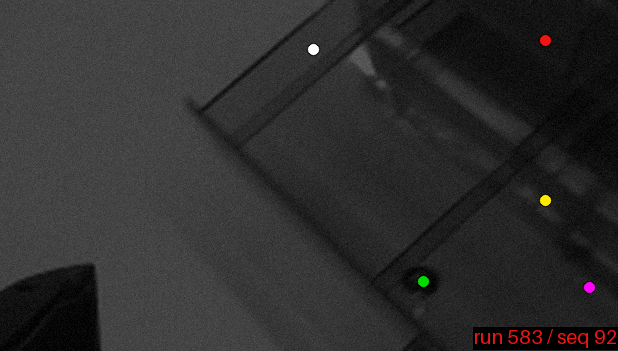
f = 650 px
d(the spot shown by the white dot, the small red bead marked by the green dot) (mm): 83
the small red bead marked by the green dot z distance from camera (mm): 176
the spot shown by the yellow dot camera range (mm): 205
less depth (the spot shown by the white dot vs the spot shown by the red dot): spot shown by the red dot
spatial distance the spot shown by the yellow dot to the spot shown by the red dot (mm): 59
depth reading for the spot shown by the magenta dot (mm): 209
